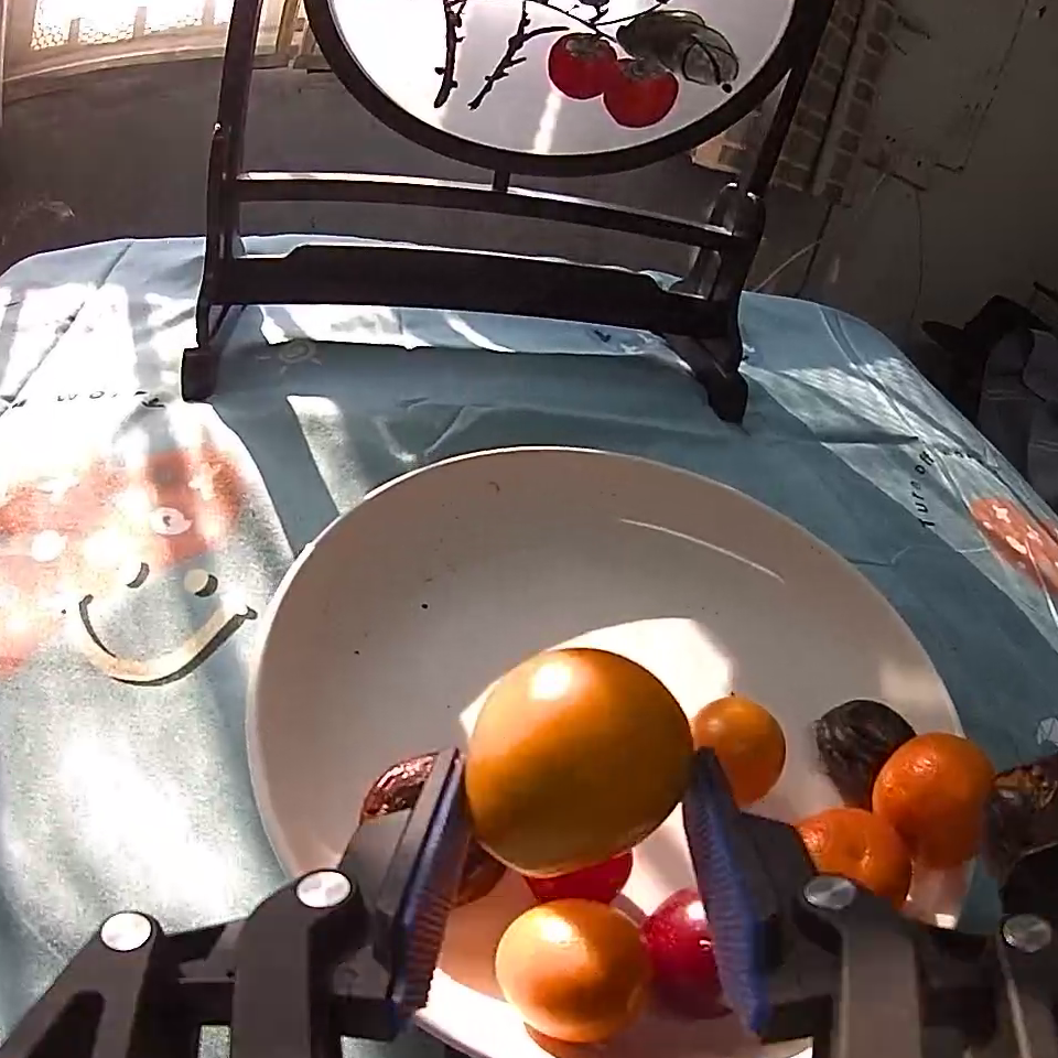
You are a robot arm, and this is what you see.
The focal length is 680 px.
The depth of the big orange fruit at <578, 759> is 10 cm.
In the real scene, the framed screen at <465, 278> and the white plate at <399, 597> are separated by 26 cm, point to point.
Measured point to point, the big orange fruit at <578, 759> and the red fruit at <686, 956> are 9 cm apart.
